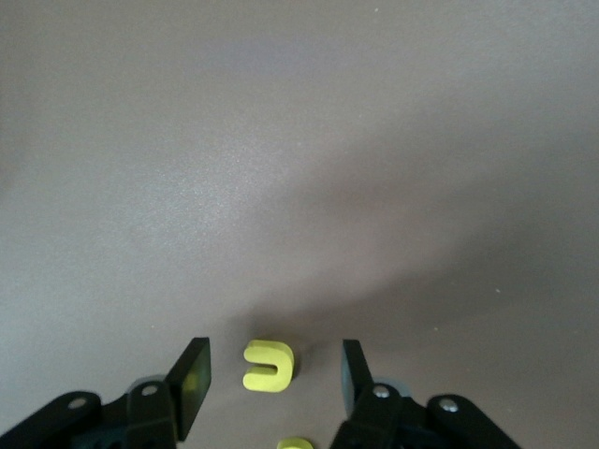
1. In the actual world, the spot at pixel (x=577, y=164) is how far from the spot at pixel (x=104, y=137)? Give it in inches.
~8.9 inches
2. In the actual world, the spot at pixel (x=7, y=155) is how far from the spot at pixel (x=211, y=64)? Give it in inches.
~4.7 inches
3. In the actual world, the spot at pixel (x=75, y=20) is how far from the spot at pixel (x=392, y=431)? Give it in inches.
~8.8 inches
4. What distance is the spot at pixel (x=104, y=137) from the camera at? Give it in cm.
~18.1 centimeters
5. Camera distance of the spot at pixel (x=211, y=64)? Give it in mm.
~173 millimeters
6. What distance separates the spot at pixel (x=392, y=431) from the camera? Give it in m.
~0.095 meters
